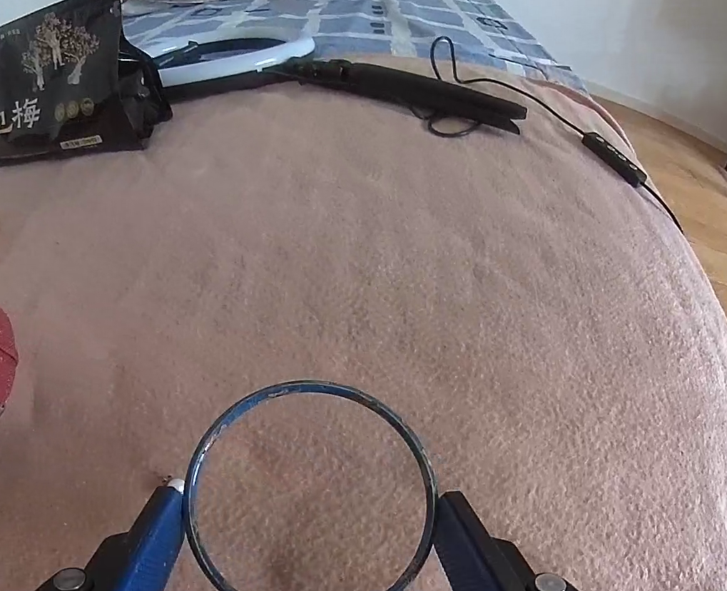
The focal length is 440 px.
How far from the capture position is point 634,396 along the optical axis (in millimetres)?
193

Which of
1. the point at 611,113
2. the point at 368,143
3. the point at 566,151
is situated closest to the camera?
the point at 368,143

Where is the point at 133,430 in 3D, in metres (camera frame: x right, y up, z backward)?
(-0.100, -0.056, -0.165)

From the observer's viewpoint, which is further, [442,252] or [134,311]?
[442,252]

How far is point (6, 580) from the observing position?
0.111m

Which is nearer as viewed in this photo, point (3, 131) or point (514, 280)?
point (514, 280)

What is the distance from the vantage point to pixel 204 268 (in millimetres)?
230

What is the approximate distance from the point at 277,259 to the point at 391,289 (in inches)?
2.50

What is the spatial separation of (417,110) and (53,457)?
375 mm

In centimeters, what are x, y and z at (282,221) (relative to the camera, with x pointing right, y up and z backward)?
(-4.7, 4.5, -25.7)

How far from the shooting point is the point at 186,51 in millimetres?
485

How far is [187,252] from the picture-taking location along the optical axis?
0.780 ft

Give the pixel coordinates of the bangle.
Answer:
[310,503]

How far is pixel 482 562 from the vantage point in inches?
3.09

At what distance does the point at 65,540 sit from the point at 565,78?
0.714 metres

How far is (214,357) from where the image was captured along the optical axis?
7.57 inches

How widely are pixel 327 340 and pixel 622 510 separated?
6.28 inches

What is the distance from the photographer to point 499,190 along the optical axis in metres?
0.295
